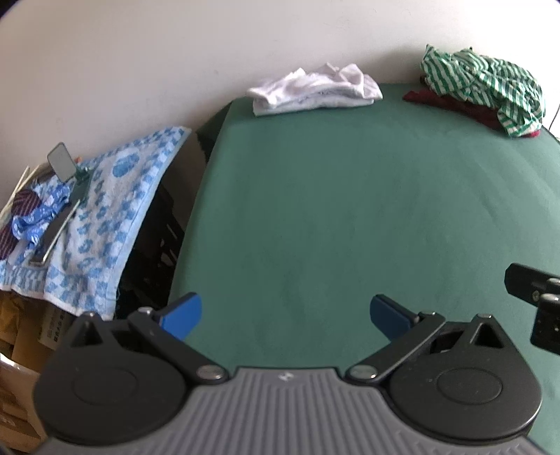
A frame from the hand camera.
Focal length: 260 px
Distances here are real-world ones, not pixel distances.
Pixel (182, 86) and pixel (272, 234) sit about 0.489 meters from each other.
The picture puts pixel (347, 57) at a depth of 0.488 meters.
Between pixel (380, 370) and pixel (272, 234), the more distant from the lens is pixel (272, 234).
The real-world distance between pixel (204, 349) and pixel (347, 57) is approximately 0.615 meters.
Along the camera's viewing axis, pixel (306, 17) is 0.415 meters out.
